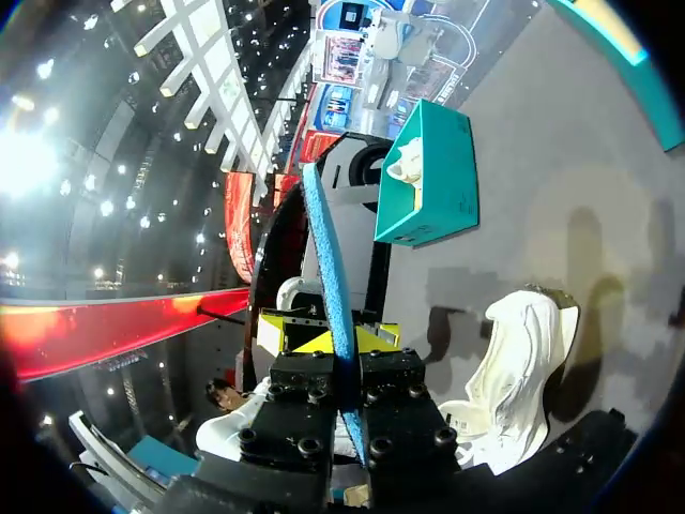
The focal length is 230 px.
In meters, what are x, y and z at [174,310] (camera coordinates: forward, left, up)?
(4.593, 4.581, -1.672)

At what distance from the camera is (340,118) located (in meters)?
6.557

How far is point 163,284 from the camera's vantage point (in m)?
4.410

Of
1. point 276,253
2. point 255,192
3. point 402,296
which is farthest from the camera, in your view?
point 255,192

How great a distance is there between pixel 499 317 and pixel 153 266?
250.09 inches

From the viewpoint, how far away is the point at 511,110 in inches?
11.57

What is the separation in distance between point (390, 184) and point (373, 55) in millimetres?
6049

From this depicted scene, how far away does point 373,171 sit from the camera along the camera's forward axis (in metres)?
2.984

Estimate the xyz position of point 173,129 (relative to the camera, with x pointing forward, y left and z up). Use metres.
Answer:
(3.825, 4.300, 2.926)

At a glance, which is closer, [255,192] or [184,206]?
[184,206]

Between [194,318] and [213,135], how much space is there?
17.437 feet

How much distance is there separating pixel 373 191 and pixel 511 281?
65.1 cm

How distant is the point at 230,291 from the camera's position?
6.333 meters

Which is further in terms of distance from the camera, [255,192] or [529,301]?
[255,192]

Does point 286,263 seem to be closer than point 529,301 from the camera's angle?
No

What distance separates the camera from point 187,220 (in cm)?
503.0

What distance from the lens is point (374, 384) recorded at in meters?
0.073

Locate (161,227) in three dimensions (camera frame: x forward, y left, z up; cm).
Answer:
(425.1, 464.7, 48.7)

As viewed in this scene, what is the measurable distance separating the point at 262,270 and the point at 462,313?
250.2 centimetres

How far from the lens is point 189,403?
466.4 centimetres

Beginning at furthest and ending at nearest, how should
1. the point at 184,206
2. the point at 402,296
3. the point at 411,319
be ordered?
the point at 184,206 > the point at 402,296 > the point at 411,319

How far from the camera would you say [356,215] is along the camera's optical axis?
282.1 centimetres

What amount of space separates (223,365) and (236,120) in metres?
7.596
